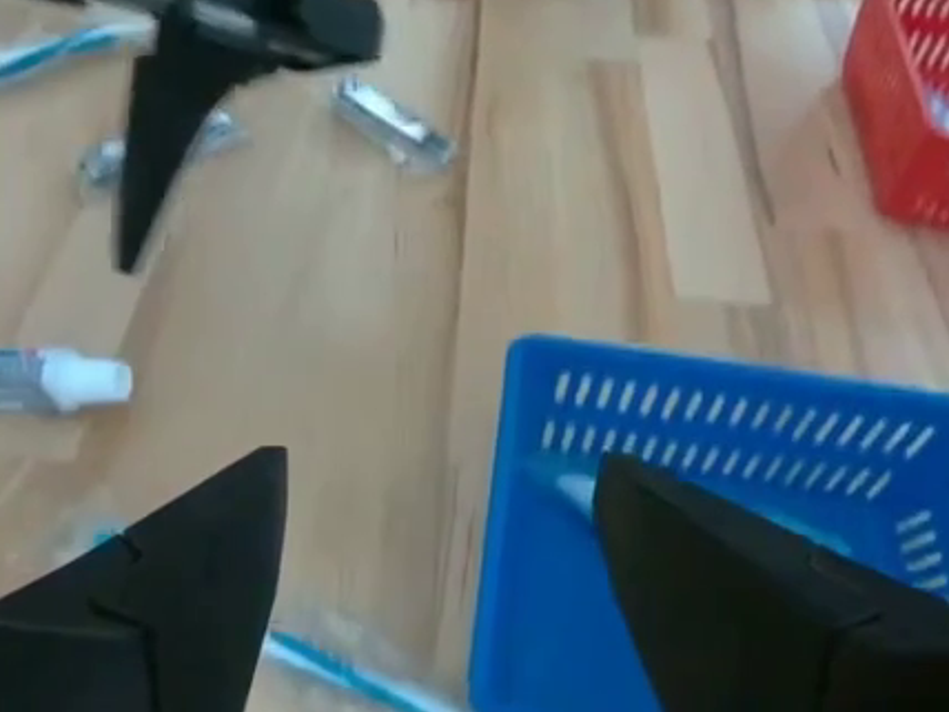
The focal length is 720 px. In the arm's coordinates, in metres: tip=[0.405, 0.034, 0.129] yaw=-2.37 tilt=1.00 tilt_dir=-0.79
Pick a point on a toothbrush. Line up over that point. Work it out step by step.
Toothbrush: at (406, 699)
Going straight down, the gripper lands at: (430, 684)
Error right in the picture ~ -0.008 m
Error up in the picture ~ -0.005 m
Picture right, in the arm's axes = (cos(yaw), sin(yaw)) = (cos(-2.37), sin(-2.37)) = (-0.717, -0.697)
Picture up, in the arm's axes = (-sin(yaw), cos(yaw)) = (0.697, -0.717)
Move = error right * picture right + error up * picture up = -0.008 * (-0.717, -0.697) + (-0.005) * (0.697, -0.717) = (0.002, 0.009) m
New position = tip + move = (0.405, 0.034) + (0.002, 0.009) = (0.407, 0.043) m
Distance to move = sqrt(0.002**2 + 0.009**2) = 0.009 m
Lined up before the move (within 0.02 m)? 0.009 < 0.02, so yes
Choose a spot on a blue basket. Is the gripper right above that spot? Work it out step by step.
Blue basket: at (899, 471)
Going straight down, the gripper lands at: (430, 684)
Error right in the picture ~ 0.156 m
Error up in the picture ~ 0.059 m
Picture right, in the arm's axes = (cos(yaw), sin(yaw)) = (cos(-2.37), sin(-2.37)) = (-0.717, -0.697)
Picture up, in the arm's axes = (-sin(yaw), cos(yaw)) = (0.697, -0.717)
Move = error right * picture right + error up * picture up = 0.156 * (-0.717, -0.697) + 0.059 * (0.697, -0.717) = (-0.071, -0.151) m
New position = tip + move = (0.405, 0.034) + (-0.071, -0.151) = (0.334, -0.117) m
Distance to move = sqrt((-0.071)**2 + (-0.151)**2) = 0.167 m
Lined up (within 0.02 m)? 0.167 >= 0.02, so no
